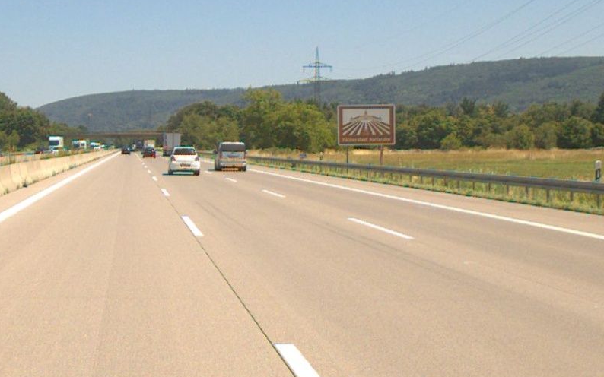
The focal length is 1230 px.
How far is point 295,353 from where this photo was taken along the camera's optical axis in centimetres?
943

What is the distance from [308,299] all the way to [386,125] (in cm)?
6560

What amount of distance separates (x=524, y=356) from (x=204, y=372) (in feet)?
8.24

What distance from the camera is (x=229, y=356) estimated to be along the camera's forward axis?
910cm

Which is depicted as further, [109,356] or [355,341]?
[355,341]

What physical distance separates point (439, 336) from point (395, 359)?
50.3 inches

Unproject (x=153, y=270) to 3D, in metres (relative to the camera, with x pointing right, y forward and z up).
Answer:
(-1.87, 15.42, -0.98)

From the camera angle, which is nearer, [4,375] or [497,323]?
[4,375]

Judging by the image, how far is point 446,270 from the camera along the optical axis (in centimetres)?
1616

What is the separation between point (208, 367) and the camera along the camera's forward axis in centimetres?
872

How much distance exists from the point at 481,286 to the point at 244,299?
3.11m

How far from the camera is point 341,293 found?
526 inches

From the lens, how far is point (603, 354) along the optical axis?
9.67 m

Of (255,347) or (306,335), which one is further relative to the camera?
(306,335)

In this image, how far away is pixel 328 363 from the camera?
8950 mm

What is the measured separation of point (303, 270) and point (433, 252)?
368cm

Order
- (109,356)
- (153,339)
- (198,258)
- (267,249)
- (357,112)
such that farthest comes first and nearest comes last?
(357,112), (267,249), (198,258), (153,339), (109,356)

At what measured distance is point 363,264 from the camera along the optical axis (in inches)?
657

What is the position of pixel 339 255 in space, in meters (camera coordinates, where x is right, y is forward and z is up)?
(0.53, 17.98, -0.93)

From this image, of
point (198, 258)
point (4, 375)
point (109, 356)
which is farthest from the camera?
point (198, 258)

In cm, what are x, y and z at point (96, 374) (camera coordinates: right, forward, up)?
(-140, 835, -121)

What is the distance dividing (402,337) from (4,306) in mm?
3833

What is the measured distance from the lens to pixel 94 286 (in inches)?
534
